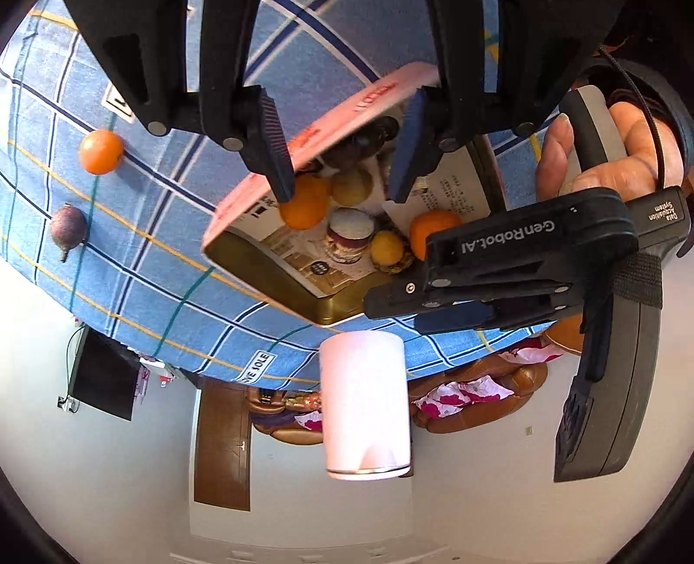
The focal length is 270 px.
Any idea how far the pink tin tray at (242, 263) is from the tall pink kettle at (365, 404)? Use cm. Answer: approximately 24.1 cm
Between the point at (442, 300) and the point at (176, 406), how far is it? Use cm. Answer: approximately 375.7 cm
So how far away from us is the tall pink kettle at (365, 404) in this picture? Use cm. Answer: approximately 31.6 cm
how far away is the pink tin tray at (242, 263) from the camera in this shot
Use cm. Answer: approximately 21.0 cm
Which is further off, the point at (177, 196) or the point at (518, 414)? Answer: the point at (518, 414)
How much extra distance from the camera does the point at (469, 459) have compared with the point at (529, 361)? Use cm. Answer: approximately 125.0 cm
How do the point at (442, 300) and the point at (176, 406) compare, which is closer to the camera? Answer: the point at (442, 300)
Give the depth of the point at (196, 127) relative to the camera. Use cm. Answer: approximately 6.7 cm
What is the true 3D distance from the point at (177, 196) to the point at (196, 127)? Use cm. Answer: approximately 14.9 cm
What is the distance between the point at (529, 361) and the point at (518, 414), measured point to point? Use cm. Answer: approximately 156.2 cm
